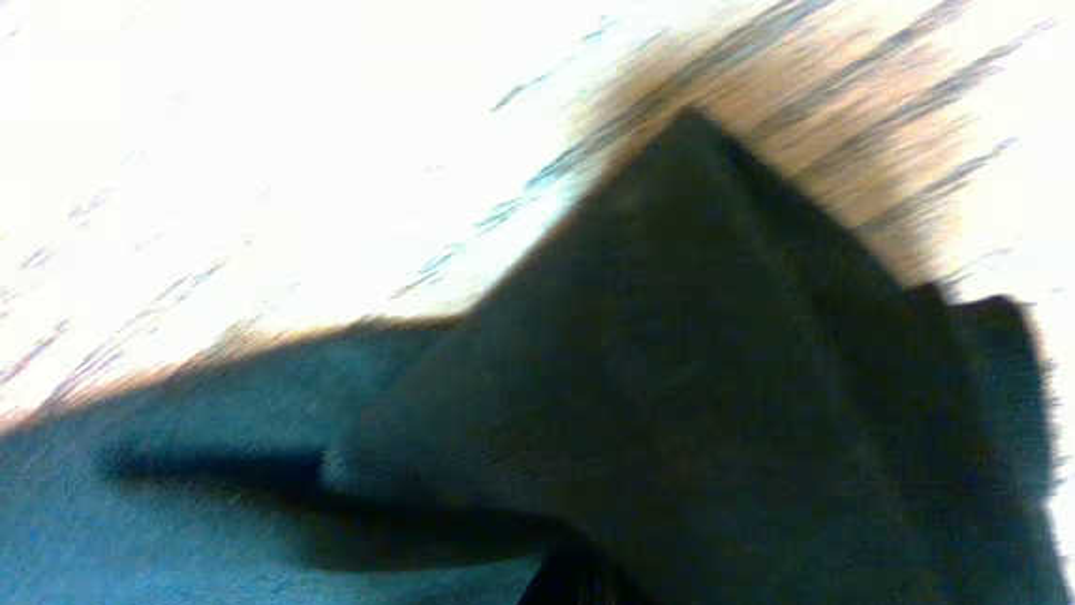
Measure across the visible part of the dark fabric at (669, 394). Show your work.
Real size: about 13.9 cm
Edges: (132, 394), (1040, 394)
Size in the image = 1040 - 132 = 908 px
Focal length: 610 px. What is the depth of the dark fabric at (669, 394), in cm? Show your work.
Depth = focal length * real size / size in the image = 610 * 13.9 / 908 = 9.3 cm
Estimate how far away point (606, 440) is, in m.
0.090
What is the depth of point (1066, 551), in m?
0.094
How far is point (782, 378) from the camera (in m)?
0.086
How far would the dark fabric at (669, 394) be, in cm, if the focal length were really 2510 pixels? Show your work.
Depth = focal length * real size / size in the image = 2510 * 13.9 / 908 = 38.4 cm
